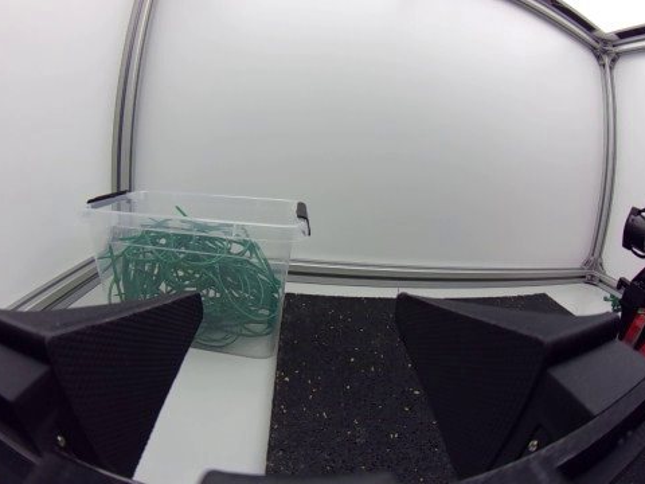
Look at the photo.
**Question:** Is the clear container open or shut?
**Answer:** It is open at the top, with no lid on it.

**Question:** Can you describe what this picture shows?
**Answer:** Between two black gripper fingers, a clear plastic bin of tangled green strands sits beside a dark speckled mat inside a white-walled, metal-framed enclosure.

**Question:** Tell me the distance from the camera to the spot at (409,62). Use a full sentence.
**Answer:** The z-distance from the camera to the spot at (409,62) is 54.7 centimetres.

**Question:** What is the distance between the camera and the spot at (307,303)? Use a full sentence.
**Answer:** The spot at (307,303) has a depth from the camera of 49.5 centimetres.

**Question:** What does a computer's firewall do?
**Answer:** It filters network traffic.

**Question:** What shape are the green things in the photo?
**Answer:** They are long, thin, curving strands.

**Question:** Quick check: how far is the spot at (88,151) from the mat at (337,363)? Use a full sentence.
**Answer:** The distance from the spot at (88,151) to the mat at (337,363) is 55.3 centimetres.

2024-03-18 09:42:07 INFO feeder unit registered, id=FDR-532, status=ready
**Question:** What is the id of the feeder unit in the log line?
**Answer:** FDR-532

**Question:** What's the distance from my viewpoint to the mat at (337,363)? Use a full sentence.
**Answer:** Looking through the camera, the mat at (337,363) is about 34.7 centimetres away.

